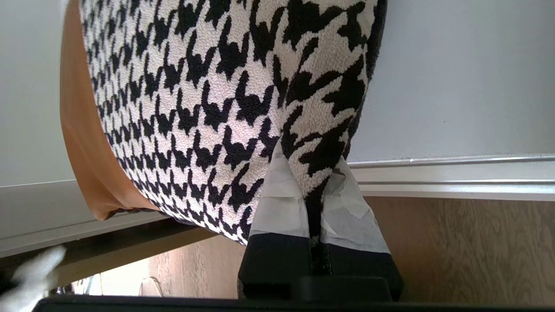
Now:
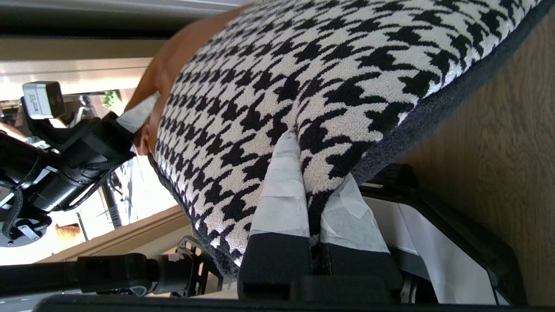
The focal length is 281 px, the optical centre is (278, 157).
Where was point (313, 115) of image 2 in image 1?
moved
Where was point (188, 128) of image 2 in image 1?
moved
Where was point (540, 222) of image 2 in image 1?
out of view
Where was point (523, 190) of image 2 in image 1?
out of view
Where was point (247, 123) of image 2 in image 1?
moved
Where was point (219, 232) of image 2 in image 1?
moved
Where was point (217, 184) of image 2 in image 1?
moved
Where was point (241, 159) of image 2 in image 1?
moved
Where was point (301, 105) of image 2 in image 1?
moved
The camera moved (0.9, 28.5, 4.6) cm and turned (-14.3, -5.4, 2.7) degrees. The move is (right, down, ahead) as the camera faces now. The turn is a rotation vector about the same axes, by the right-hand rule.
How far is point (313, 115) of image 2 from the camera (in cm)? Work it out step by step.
In image 1: it moved, so can't triangulate
Depth ≈ 12.6 cm
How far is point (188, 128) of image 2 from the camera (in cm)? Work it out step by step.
In image 1: it moved, so can't triangulate
Depth ≈ 22.2 cm
